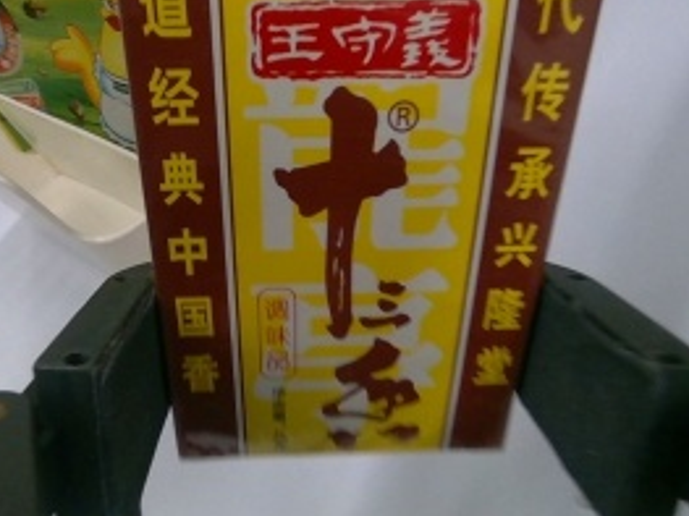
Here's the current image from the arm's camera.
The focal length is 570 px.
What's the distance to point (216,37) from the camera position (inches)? 2.5 inches
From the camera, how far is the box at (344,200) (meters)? 0.074 meters
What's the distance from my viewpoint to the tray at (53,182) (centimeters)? 28.8 centimeters
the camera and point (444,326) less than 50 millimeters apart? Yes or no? No
